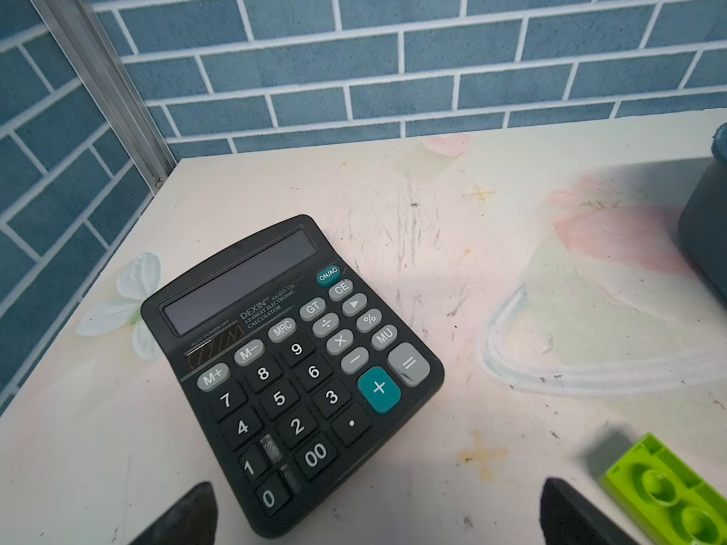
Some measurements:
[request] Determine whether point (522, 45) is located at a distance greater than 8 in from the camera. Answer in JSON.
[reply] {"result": true}
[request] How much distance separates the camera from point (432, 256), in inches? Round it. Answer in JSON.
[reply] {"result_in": 10}
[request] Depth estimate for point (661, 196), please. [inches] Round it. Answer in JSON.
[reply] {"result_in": 11}
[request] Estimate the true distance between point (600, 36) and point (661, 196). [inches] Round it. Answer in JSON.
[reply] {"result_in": 7}
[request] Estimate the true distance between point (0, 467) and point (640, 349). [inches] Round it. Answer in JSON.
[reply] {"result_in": 14}
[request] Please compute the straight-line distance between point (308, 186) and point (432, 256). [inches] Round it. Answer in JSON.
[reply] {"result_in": 6}
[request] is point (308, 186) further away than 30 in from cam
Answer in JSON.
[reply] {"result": false}
